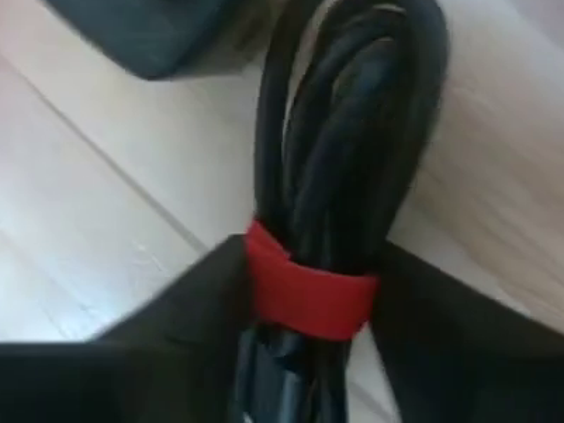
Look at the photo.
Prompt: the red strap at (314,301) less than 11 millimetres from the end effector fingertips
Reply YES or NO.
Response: NO

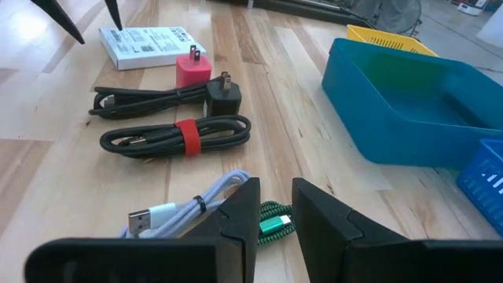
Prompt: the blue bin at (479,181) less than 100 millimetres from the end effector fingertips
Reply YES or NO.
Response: NO

